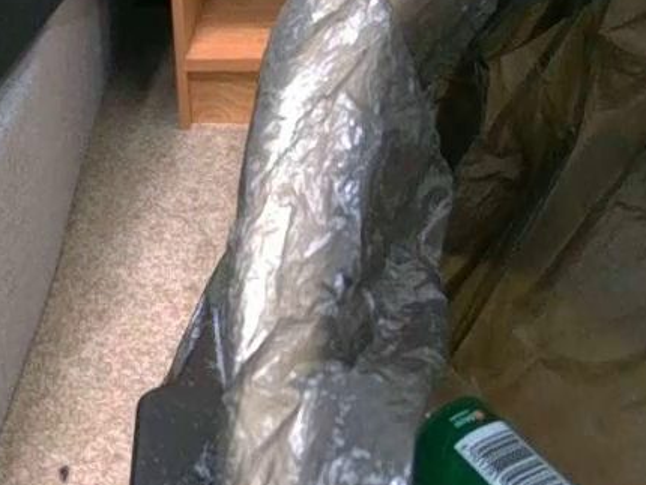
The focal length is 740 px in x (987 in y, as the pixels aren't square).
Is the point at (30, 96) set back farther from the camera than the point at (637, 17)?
Yes.
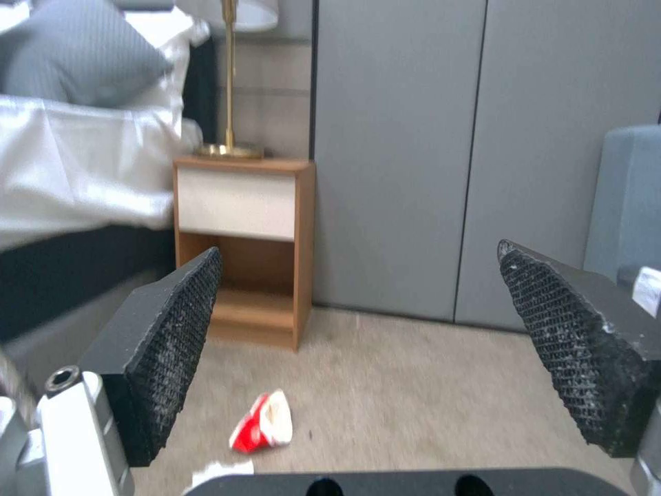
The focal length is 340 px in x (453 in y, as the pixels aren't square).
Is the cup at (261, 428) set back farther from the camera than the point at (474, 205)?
No.
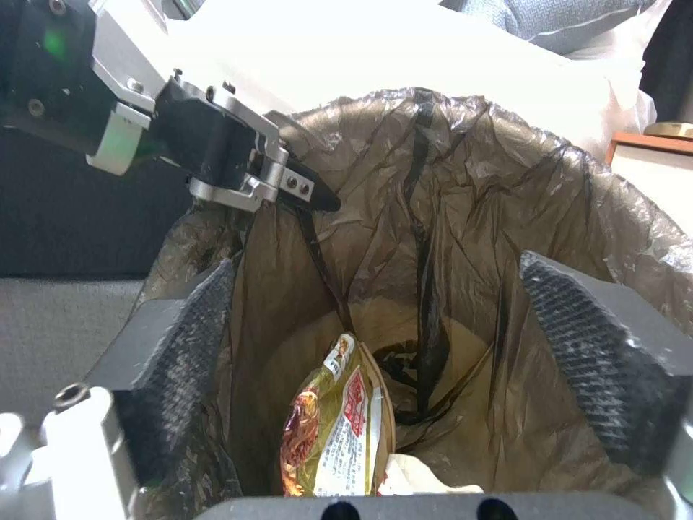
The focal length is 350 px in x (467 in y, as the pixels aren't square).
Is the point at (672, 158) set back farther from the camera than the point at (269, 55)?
Yes.
